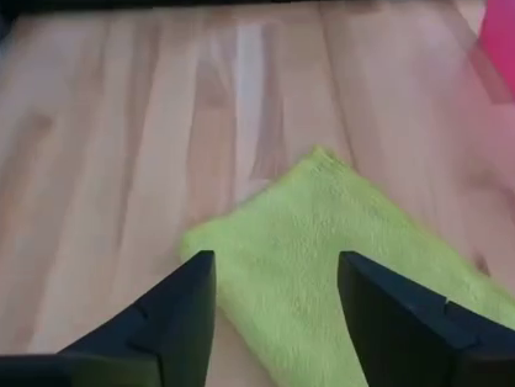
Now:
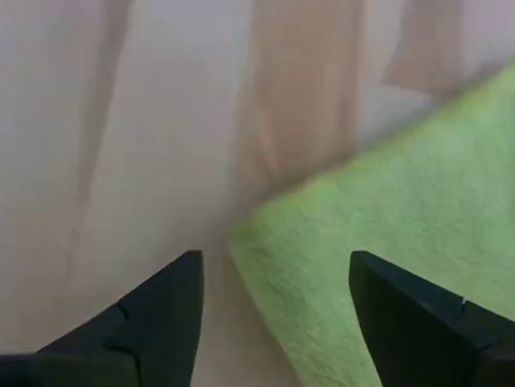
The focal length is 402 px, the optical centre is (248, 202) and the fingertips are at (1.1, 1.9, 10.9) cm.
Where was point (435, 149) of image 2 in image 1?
[274, 200]
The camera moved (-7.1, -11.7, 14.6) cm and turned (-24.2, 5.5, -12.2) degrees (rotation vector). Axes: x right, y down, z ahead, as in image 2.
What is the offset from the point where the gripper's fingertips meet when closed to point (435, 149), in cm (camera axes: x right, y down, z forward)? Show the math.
Match in image 1: (274, 200)
Lens distortion: small
Without the rotation = (274, 200) rotated by (24.2, -5.5, 12.2) degrees = (255, 22)
Disparity in x = 255 − 435 = -180 px
Pixels from centre = 255 − 248 = 7 px
Depth = (focal length × move right − pixels from centre × move ahead) ÷ disparity = (402 × (-7.1) − 7 × 14.6) ÷ (-180) = (-2854.2 − 102.2) ÷ (-180) = -2956.4 ÷ (-180) = 16.4 cm
Right of the camera = (x − centre x) × depth ÷ focal length = (435 − 248) × 16.4 ÷ 402 = 7.6 cm
Down from the camera = (y − centre y) × depth ÷ focal length = (149 − 202) × 16.4 ÷ 402 = -2.2 cm
From the fingertips = (right, down, depth) − fingertips = (7.6, -2.2, 16.4) − (1.1, 1.9, 10.9) = (6.5, -4.1, 5.5) cm
Between the fingers? no
